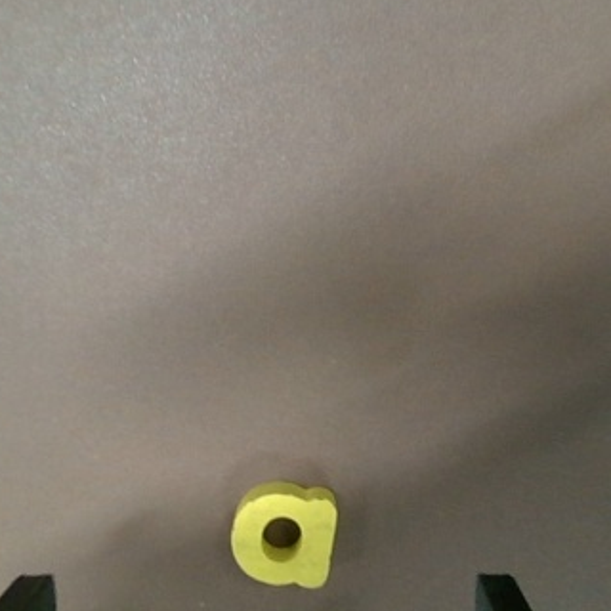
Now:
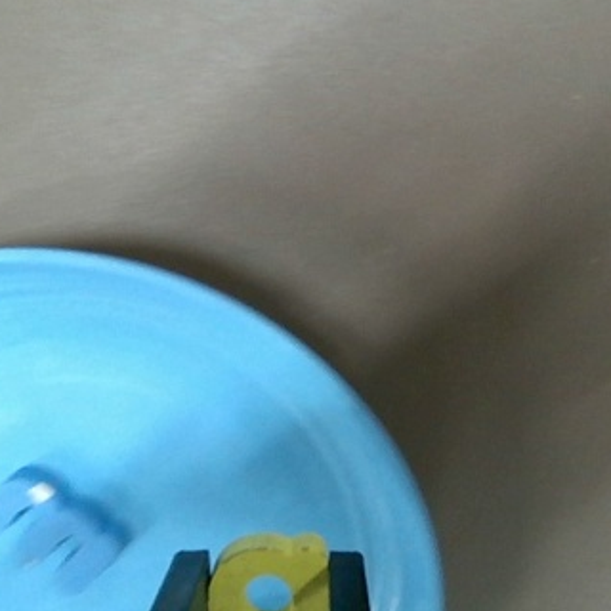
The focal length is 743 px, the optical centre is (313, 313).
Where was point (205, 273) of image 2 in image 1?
out of view
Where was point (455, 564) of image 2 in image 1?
out of view
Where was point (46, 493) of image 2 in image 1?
out of view
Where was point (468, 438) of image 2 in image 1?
out of view
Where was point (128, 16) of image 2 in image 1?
out of view
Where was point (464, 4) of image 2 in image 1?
out of view
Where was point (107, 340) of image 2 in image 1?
out of view
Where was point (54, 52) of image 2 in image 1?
out of view
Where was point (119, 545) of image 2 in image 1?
out of view
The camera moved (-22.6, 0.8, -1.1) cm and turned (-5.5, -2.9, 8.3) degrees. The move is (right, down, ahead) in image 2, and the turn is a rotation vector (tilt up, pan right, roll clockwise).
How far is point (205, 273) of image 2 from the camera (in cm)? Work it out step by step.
In image 1: out of view, so can't triangulate
Estimated depth: about 19.5 cm
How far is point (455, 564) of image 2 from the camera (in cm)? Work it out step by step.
In image 1: out of view, so can't triangulate
Estimated depth: about 21.6 cm
